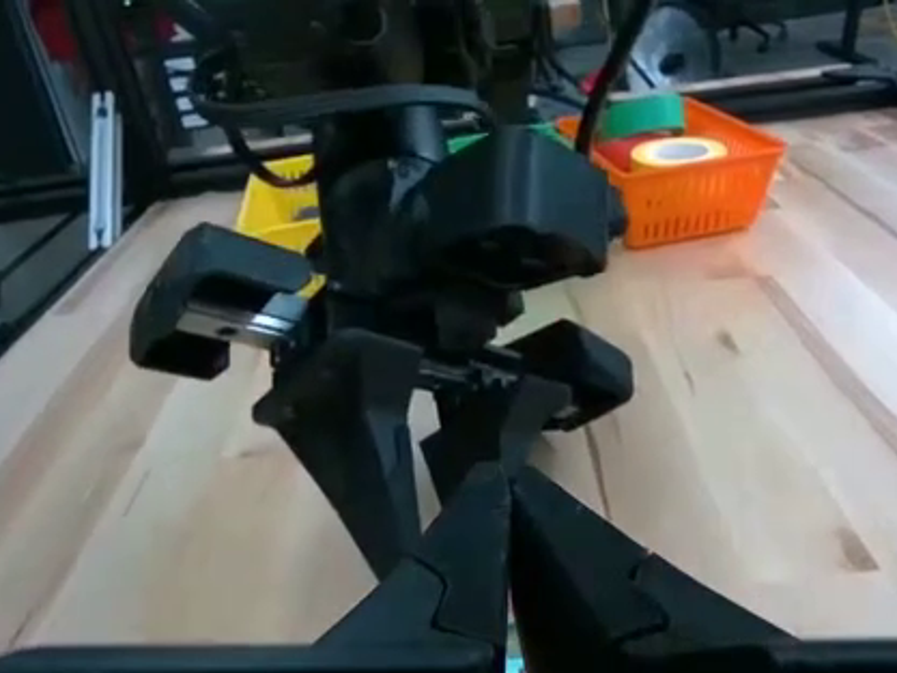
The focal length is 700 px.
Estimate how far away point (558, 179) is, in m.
0.206
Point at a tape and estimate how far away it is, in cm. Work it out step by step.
Pixel: (674, 151)
Edges: (632, 155), (726, 147)
Size in pixels = sqrt((726 - 632)^2 + (155 - 147)^2) = 94 px
True size: about 6.1 cm
Depth = focal length * true size / size in pixels = 700 * 6.1 / 94 = 45.4 cm
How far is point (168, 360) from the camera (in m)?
0.216
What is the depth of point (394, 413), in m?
0.205
